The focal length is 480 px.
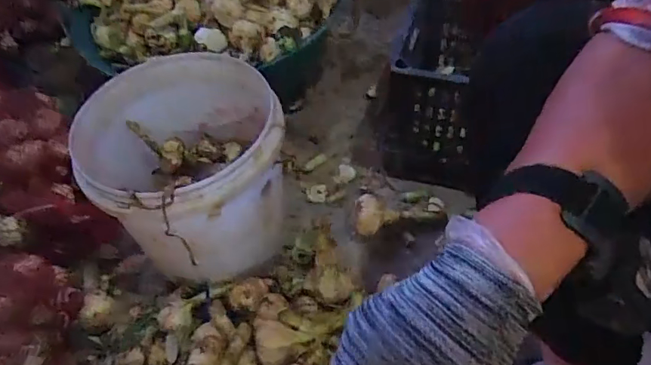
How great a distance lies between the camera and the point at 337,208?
0.82 meters

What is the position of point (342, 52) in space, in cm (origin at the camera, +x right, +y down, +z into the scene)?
(3.7, -28.1, 103.2)

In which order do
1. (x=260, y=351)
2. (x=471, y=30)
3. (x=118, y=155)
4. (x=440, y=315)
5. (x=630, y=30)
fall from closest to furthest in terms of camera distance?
(x=440, y=315) → (x=630, y=30) → (x=260, y=351) → (x=118, y=155) → (x=471, y=30)

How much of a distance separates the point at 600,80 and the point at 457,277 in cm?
14.6

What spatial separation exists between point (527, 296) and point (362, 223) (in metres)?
0.49

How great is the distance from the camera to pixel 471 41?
0.93 meters

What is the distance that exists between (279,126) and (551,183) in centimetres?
37.8

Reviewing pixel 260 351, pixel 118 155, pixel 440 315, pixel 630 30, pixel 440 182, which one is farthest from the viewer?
pixel 440 182

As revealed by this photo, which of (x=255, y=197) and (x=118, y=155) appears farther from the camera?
(x=118, y=155)

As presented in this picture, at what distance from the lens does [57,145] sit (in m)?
0.75

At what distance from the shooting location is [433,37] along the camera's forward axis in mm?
923

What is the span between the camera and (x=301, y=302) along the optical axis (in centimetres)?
66.1

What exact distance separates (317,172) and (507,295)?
644 mm

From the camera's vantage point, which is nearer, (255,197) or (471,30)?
(255,197)

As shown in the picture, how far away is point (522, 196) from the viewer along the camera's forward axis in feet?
0.85

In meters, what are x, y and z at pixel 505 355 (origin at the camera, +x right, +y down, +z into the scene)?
(0.088, 0.085, 0.233)

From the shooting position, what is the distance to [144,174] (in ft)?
2.44

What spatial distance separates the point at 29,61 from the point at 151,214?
75.2 cm

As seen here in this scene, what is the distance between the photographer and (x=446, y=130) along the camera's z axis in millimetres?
754

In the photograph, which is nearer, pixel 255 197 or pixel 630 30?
pixel 630 30

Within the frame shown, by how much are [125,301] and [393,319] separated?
22.59 inches

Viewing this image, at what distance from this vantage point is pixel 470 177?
81.0cm

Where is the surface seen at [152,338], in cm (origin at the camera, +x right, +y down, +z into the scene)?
(-23.1, 21.0, 63.9)
